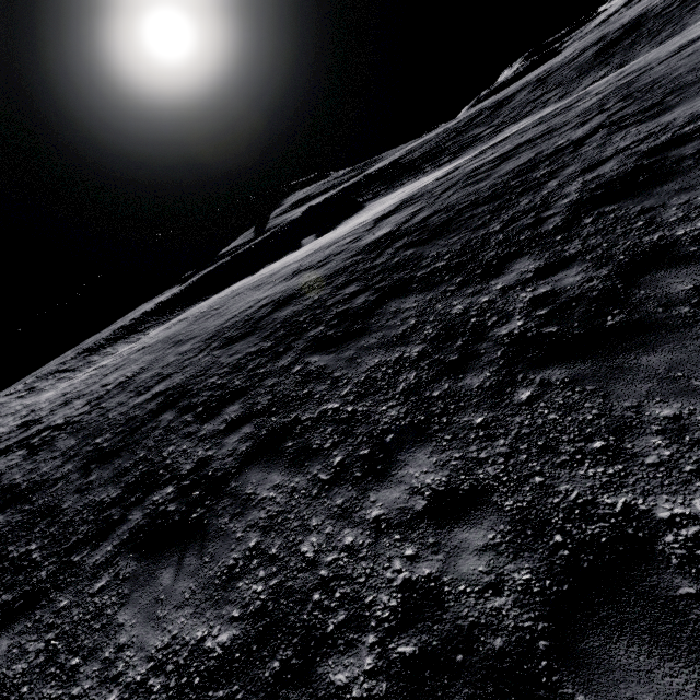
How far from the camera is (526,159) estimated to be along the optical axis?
10.6 metres

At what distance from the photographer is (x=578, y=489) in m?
2.91

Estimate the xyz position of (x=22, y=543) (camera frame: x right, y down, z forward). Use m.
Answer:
(-5.89, 3.47, 6.29)

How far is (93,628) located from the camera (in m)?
4.06

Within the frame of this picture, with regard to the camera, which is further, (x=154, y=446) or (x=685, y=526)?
(x=154, y=446)

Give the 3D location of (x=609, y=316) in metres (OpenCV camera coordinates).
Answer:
(3.09, -0.40, 4.17)

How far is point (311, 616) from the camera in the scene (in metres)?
3.08

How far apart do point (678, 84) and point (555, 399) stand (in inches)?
440

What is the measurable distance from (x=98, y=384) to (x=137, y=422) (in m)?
6.98

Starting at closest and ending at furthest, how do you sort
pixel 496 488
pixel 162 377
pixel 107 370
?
1. pixel 496 488
2. pixel 162 377
3. pixel 107 370

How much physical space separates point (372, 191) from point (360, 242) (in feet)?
69.2

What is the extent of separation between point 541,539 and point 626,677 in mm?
832

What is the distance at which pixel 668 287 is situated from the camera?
4.09 m

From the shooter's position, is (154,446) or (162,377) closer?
(154,446)

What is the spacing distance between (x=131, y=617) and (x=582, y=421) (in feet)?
17.3

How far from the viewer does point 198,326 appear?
1390cm

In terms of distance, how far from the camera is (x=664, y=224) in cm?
500

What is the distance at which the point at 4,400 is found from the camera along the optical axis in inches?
763

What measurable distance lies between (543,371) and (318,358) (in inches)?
154

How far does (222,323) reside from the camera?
481 inches

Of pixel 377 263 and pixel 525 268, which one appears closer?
pixel 525 268

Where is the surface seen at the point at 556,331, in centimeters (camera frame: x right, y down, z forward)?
(258, -23, 438)

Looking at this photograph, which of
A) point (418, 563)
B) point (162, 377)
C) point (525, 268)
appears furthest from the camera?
point (162, 377)
